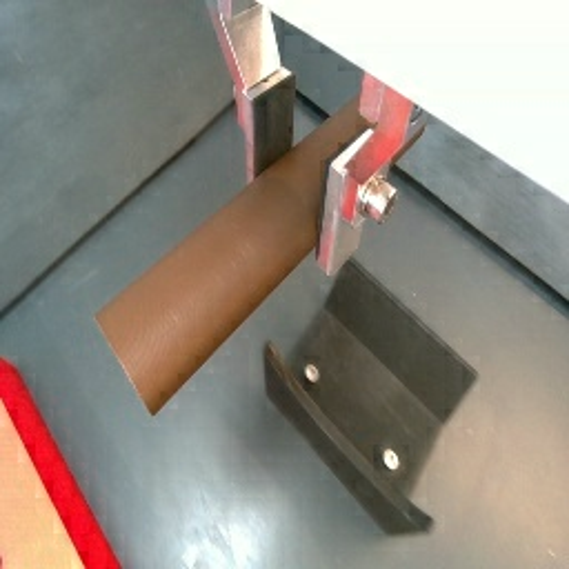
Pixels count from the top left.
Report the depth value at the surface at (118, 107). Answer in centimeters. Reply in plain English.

The surface at (118, 107) has a depth from the camera of 33.9 centimeters.

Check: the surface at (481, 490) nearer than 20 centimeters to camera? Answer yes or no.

No

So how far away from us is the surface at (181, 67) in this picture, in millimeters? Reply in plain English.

The surface at (181, 67) sits 368 millimeters from the camera.

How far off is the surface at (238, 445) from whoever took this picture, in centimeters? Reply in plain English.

Looking through the camera, the surface at (238, 445) is about 27.0 centimeters away.

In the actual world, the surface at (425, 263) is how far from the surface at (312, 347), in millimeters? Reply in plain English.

In the real scene, the surface at (425, 263) and the surface at (312, 347) are separated by 132 millimeters, point to point.

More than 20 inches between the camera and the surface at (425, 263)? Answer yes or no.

No

